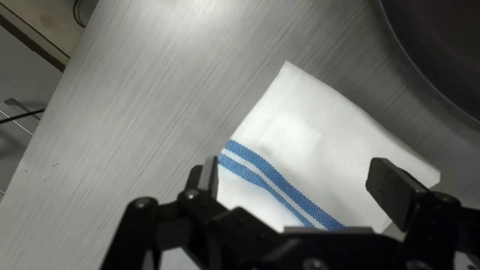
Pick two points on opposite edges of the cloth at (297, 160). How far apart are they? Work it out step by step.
Real size ≈ 14.5 cm
Opposite edges: (243, 120), (387, 226)
Apparent size = √((387 - 243)² + (226 - 120)²) = 179 px
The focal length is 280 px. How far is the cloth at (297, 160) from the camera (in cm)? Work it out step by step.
Distance from the camera = focal length · real size / apparent size = 280 · 14.5 / 179 = 22.7 cm
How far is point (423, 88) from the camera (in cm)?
20.8
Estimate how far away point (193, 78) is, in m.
0.234
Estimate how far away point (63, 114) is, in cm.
26.1
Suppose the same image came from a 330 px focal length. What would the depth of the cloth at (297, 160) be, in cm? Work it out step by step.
Distance from the camera = focal length · real size / apparent size = 330 · 14.5 / 179 = 26.7 cm
